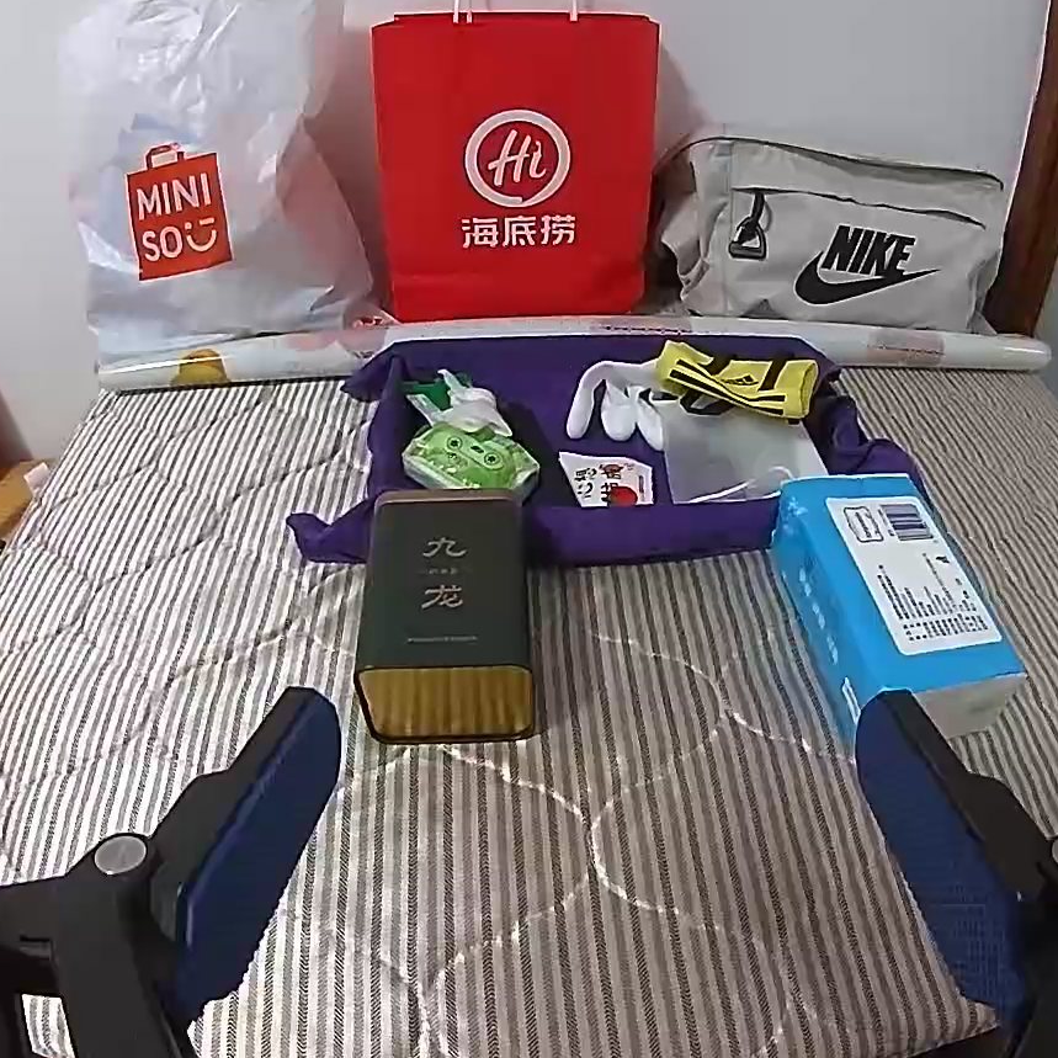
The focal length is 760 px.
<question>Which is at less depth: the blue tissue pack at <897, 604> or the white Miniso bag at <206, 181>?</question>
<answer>The blue tissue pack is nearer the lens.</answer>
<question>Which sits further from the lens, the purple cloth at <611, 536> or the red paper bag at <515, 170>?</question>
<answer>The red paper bag is the farther one.</answer>
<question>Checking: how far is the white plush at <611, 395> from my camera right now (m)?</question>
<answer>Depth: 0.54 m.</answer>
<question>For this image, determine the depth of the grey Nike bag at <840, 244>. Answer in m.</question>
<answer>Depth: 0.62 m.</answer>
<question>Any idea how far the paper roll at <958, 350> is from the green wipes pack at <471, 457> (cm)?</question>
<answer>Best guess: 48 cm.</answer>
